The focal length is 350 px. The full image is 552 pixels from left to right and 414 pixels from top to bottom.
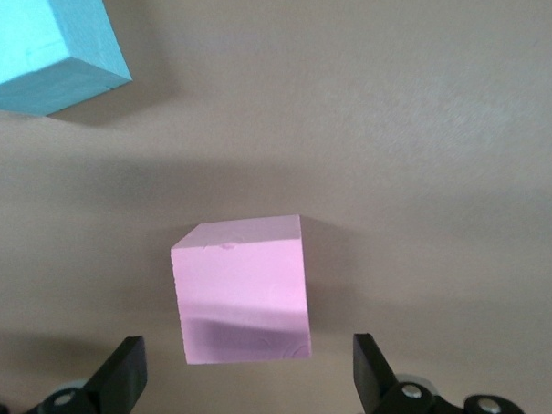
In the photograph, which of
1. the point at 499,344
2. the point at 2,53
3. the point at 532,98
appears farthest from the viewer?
the point at 499,344

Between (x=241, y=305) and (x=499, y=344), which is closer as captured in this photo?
(x=241, y=305)

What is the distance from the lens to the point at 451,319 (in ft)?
0.72

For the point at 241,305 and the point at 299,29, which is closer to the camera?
the point at 241,305

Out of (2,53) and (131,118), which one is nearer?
(2,53)

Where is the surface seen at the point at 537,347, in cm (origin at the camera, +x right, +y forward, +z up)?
(16.5, 22.0, -8.9)

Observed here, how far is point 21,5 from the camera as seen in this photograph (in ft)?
0.46

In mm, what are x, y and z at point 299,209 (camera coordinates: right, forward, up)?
(14, 214, -1)

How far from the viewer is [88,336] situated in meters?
0.23

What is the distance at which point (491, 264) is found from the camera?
0.21 meters

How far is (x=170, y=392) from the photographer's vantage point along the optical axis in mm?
238

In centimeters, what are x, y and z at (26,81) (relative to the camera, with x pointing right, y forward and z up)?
(-11.1, 15.5, 5.6)

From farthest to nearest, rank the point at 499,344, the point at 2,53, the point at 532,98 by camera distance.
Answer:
1. the point at 499,344
2. the point at 532,98
3. the point at 2,53

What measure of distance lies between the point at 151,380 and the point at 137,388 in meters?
0.11

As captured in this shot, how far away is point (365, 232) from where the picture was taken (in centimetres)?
21.4

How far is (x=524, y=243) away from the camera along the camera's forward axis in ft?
0.69

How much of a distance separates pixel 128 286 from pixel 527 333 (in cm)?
25.6

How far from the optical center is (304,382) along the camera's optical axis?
0.23 metres

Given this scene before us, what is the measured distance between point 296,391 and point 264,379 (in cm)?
2.3

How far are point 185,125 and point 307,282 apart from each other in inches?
4.77

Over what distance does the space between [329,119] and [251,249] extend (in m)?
0.09

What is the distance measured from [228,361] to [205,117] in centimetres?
13.4

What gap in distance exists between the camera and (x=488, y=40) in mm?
195
